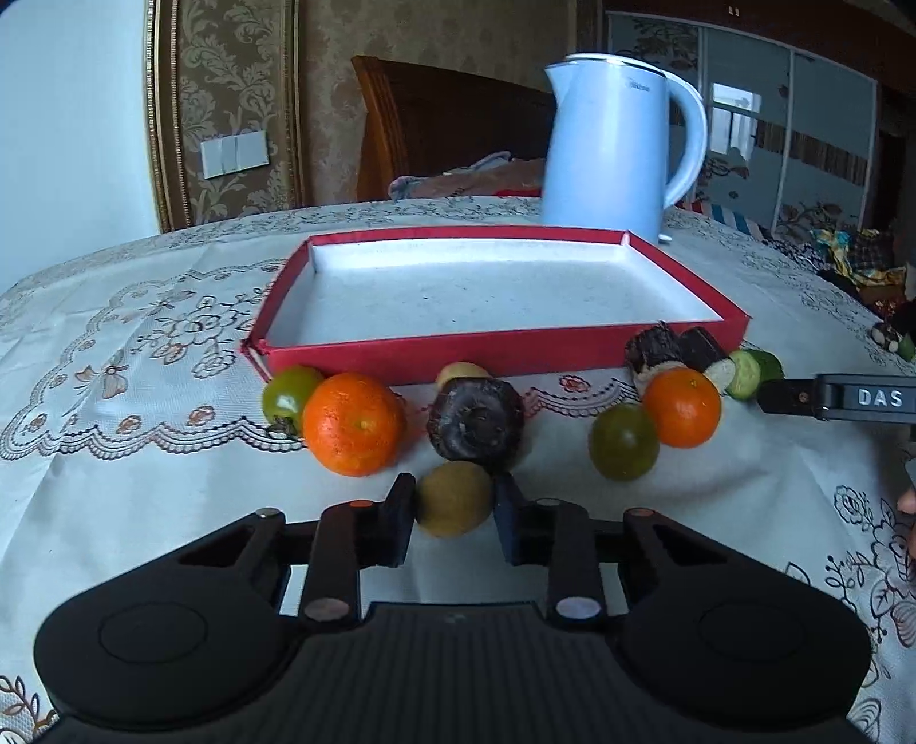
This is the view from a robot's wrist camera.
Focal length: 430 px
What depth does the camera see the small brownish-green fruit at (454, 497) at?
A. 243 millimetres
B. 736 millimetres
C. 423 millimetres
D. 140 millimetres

D

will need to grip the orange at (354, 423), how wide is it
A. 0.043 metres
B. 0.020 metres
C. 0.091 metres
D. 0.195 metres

A

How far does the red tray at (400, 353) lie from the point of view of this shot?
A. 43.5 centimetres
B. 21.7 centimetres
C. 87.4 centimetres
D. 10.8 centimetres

B

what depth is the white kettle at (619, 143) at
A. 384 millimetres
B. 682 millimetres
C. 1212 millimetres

A

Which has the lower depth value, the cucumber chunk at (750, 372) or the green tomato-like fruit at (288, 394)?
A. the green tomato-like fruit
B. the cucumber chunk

A

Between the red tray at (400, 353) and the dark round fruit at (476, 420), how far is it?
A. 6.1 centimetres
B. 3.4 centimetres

A

